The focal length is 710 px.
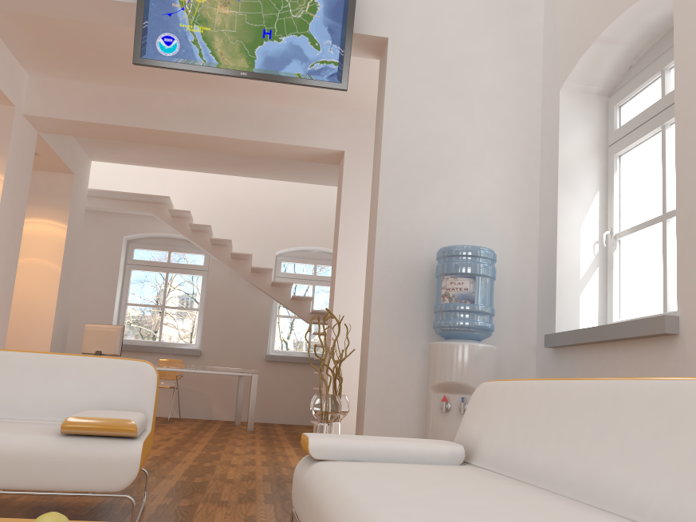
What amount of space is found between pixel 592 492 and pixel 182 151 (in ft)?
26.6

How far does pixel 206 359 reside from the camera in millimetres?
10608

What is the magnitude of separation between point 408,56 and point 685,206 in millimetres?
2385

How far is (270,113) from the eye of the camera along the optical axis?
23.8ft

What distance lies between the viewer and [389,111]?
4799 mm

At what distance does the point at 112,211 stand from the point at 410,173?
6.77m

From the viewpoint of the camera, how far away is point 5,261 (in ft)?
22.4

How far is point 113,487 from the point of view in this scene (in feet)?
8.37

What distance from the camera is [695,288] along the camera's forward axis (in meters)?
2.98

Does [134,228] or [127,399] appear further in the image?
[134,228]

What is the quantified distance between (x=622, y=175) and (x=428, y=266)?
136cm

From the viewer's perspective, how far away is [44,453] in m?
2.52

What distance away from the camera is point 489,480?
1.93 meters

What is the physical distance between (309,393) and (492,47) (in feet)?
22.7

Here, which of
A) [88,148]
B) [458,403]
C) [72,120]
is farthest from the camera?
[88,148]

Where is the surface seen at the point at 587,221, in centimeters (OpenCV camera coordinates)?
(155, -25, 452)

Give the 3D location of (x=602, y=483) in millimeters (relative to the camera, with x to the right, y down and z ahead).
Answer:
(567, 496, 1560)

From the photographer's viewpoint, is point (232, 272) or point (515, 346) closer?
point (515, 346)

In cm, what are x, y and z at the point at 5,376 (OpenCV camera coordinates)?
(-149, 50, 311)

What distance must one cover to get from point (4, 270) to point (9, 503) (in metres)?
4.22

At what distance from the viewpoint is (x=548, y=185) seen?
4.69 m

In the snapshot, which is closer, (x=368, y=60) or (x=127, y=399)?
(x=127, y=399)

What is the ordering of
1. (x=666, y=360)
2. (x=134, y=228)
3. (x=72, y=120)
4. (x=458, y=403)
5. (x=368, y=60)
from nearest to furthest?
1. (x=666, y=360)
2. (x=458, y=403)
3. (x=368, y=60)
4. (x=72, y=120)
5. (x=134, y=228)
